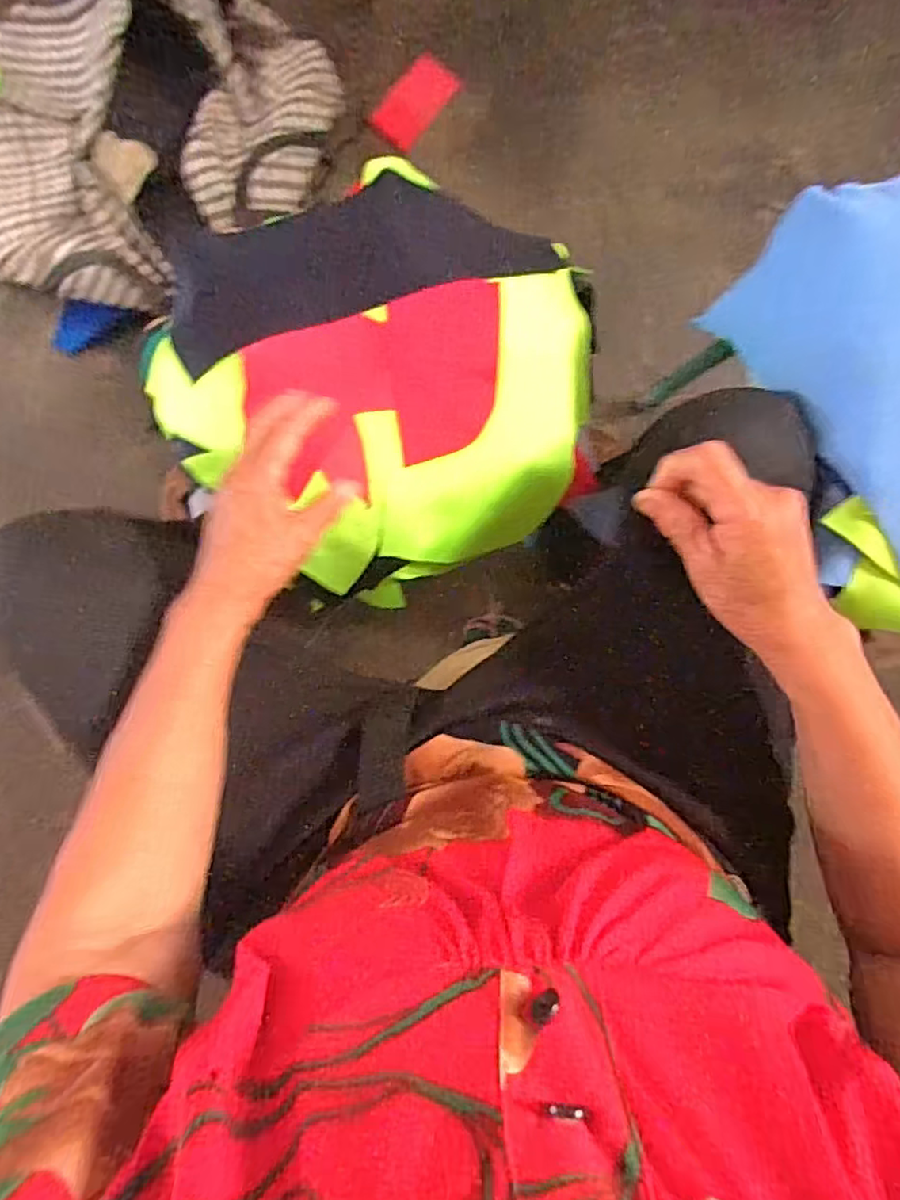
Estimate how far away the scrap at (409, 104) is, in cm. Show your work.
Edges: (444, 65), (383, 140)
True span ≈ 13.2 cm
Span in the image = √((444 - 383)² + (140 - 65)²) = 97 px
Focal length ≈ 630 px
Distance from the camera = focal length × true span / span in the image = 630 × 13.2 / 97 = 85.7 cm
